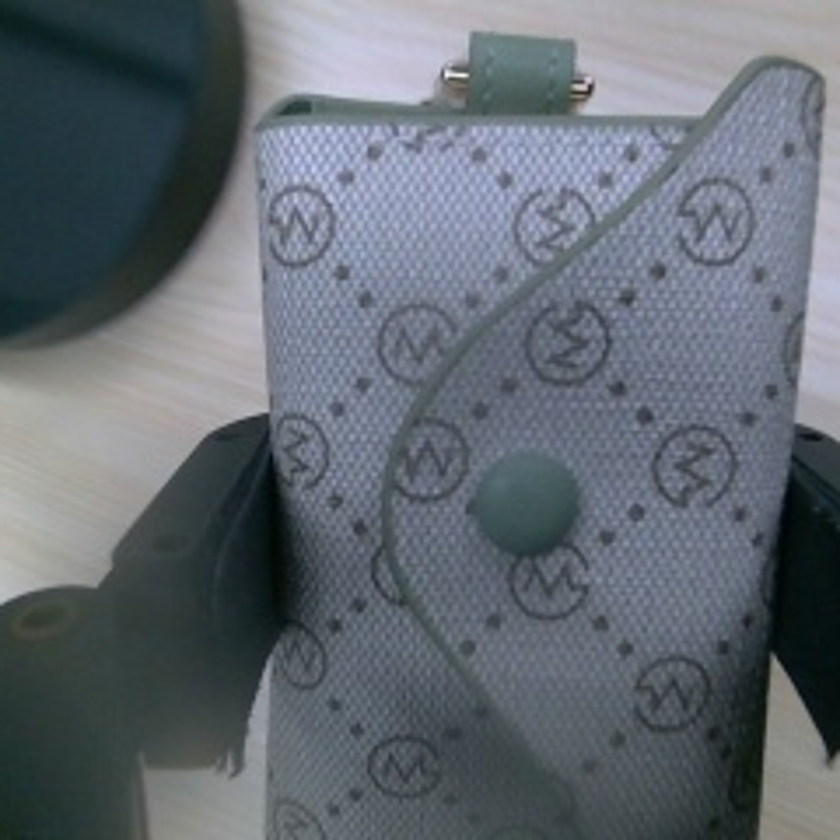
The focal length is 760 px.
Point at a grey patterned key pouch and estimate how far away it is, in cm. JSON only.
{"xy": [537, 260], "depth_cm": 7.3}
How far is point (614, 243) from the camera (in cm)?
7.1
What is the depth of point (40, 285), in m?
0.22
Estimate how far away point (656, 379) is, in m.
0.07
